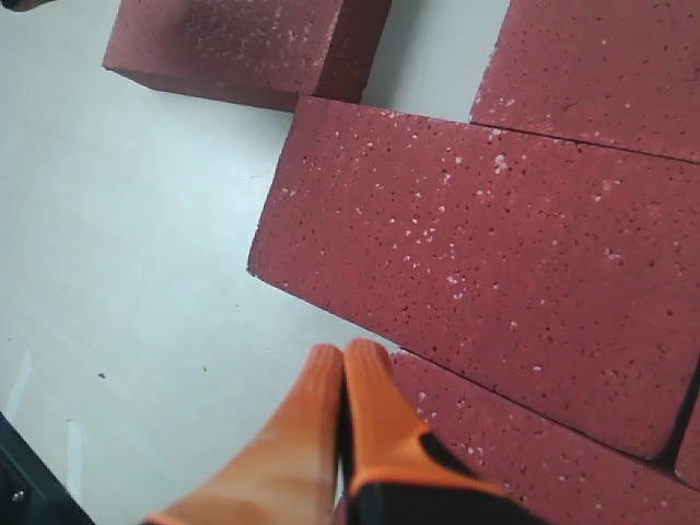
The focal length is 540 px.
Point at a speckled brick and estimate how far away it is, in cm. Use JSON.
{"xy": [528, 261], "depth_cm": 24.5}
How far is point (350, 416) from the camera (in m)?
0.092
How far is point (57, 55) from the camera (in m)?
0.592
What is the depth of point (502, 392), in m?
0.241
